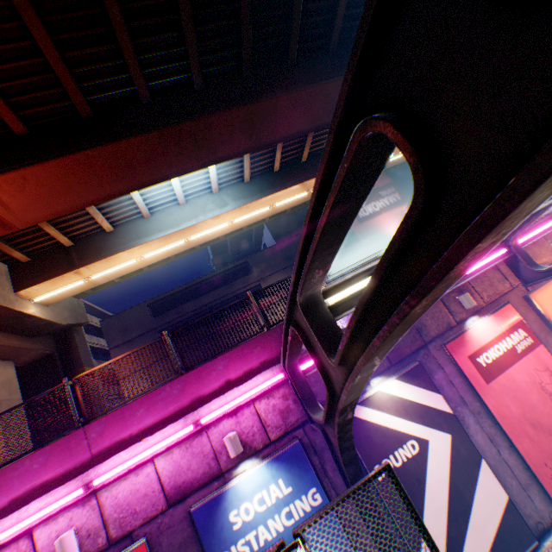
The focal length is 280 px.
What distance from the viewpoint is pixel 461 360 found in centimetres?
739

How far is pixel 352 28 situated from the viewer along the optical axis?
34.1 ft

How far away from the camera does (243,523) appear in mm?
5691

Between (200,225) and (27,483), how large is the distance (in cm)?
1064

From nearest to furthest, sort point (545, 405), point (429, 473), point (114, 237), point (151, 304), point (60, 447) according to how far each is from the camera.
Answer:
point (60, 447)
point (429, 473)
point (545, 405)
point (114, 237)
point (151, 304)

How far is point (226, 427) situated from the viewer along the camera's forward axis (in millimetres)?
6367

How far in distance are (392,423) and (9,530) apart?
317 inches

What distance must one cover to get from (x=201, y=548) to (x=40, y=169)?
10.0 metres

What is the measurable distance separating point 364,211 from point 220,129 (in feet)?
95.9

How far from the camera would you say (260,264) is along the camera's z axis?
99.8 ft

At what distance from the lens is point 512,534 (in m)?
6.11

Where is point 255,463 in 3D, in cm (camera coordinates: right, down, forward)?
(-45, 421, 620)

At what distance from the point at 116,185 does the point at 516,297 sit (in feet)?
43.5

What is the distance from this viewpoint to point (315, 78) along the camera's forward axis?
390 inches

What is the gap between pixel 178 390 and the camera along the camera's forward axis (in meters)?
6.59

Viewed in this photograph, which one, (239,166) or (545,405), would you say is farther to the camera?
(239,166)

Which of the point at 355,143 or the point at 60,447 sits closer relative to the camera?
the point at 355,143

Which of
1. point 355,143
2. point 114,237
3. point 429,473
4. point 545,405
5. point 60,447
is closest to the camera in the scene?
point 355,143

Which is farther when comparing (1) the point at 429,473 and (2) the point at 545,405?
(2) the point at 545,405

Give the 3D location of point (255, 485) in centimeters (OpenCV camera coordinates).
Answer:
(-44, 451, 595)

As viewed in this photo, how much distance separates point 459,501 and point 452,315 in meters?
4.41

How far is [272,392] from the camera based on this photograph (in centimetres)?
673

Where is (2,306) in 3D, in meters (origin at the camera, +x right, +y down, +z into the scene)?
(-10.40, 1.16, 10.48)
